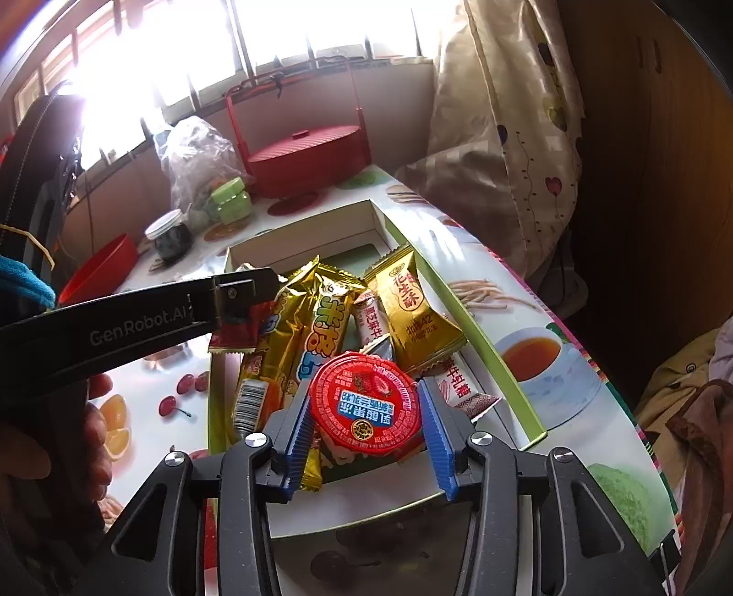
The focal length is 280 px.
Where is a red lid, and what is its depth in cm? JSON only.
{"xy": [365, 406], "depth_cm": 10.2}
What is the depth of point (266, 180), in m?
0.408
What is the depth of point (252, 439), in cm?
7.6
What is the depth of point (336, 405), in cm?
10.1
